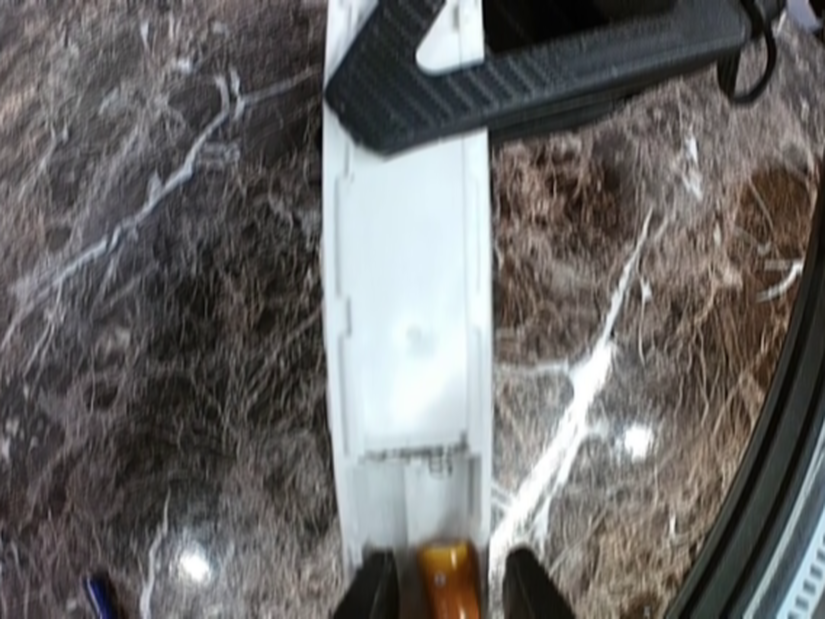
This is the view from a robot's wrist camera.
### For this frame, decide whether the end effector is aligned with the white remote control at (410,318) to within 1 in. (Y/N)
N

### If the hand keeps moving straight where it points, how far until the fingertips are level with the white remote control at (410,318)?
roughly 0.5 in

